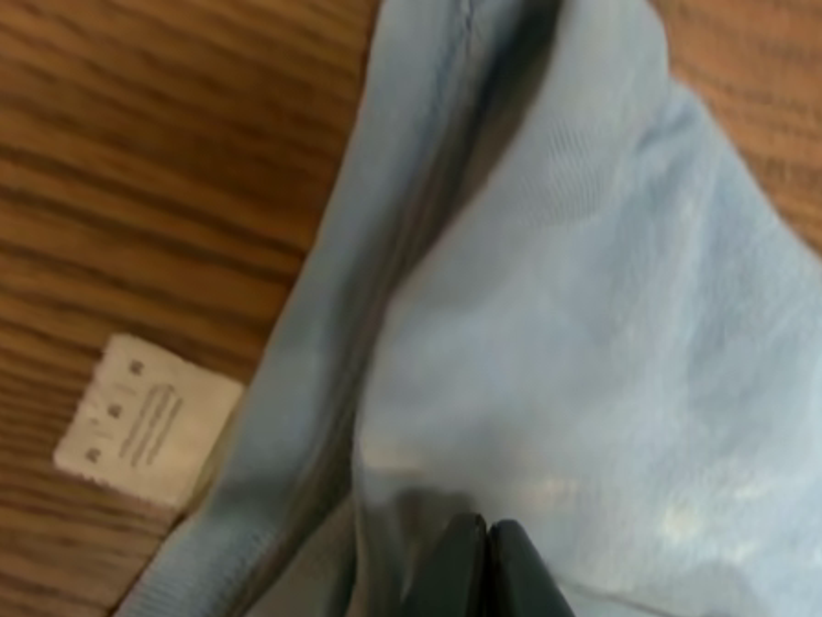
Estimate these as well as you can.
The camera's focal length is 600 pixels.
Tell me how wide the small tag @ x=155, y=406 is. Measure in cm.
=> 2.3 centimetres
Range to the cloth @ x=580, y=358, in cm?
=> 10.8 centimetres
